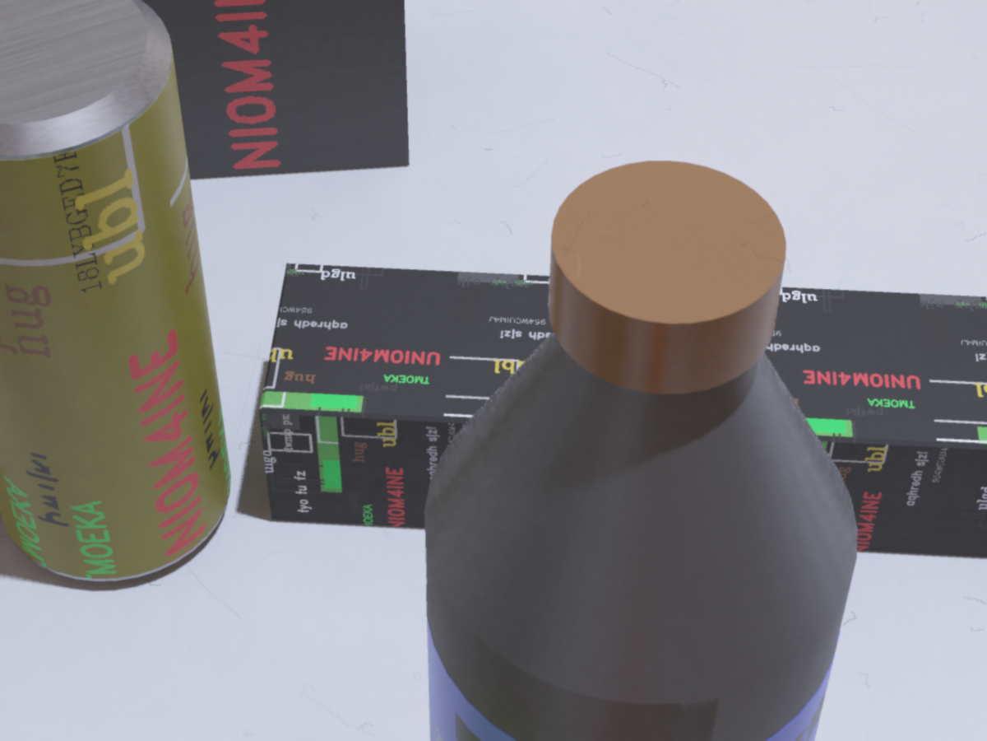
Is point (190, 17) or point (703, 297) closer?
point (703, 297)

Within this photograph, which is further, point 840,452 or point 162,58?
point 840,452

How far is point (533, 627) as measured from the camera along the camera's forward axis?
27.8 centimetres

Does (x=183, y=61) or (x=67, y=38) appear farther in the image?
(x=183, y=61)

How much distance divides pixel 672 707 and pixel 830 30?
0.35m

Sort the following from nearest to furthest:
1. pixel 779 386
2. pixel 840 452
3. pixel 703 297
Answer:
pixel 703 297
pixel 779 386
pixel 840 452

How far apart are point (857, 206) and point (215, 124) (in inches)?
6.80

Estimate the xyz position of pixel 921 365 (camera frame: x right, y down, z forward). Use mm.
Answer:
(95, -1, 447)

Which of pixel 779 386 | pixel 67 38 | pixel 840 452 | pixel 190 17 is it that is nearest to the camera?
pixel 779 386

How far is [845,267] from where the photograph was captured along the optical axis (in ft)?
1.72

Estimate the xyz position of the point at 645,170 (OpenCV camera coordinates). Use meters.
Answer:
(0.020, -0.026, 0.265)

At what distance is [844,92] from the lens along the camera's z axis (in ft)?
1.88

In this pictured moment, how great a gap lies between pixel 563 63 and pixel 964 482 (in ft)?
0.65

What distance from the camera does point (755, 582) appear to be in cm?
27.5

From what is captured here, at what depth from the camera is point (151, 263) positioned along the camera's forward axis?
1.276 ft

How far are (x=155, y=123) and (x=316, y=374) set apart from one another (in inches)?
3.54

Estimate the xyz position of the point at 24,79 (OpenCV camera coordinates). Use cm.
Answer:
(-8.5, -5.3, 36.4)

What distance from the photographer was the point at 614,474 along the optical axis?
0.873 feet

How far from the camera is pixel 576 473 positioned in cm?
26.9

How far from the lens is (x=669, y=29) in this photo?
23.24 inches

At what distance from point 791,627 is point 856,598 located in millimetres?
177

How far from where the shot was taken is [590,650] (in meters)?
0.28

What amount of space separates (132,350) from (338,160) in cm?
15.7
